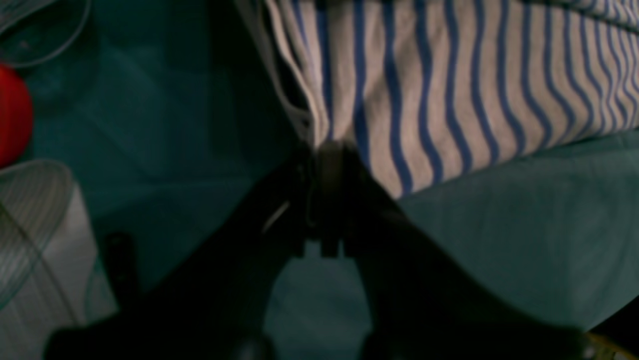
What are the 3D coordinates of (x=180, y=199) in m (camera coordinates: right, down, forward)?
(-0.066, 0.007, 0.124)

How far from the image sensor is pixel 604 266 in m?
0.219

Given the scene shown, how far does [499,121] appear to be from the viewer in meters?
0.161

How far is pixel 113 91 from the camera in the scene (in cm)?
11.0

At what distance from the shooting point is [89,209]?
0.115 metres

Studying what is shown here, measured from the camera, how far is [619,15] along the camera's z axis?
176mm

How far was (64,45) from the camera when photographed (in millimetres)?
102

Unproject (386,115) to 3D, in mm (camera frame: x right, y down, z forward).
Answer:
(32, -35, 139)

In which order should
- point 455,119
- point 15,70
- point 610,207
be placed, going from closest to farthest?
point 15,70
point 455,119
point 610,207

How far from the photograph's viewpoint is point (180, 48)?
4.49 inches

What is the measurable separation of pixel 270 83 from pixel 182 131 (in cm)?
4.5

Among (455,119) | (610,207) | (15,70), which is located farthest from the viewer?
(610,207)

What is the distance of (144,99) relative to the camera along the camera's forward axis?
0.113 metres

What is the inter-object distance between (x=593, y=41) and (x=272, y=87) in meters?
0.213

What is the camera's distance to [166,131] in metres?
0.118

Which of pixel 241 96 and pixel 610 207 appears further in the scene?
pixel 610 207

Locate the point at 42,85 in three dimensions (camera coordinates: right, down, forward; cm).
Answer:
(-11.0, -3.8, 10.3)

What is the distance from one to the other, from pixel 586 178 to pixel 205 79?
0.841ft

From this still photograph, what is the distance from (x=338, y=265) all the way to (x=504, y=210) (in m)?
0.117

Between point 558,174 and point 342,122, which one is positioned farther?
point 558,174

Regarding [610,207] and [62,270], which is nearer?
[62,270]

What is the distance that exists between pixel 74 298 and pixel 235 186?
81 millimetres

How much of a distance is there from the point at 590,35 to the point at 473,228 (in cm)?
14.8
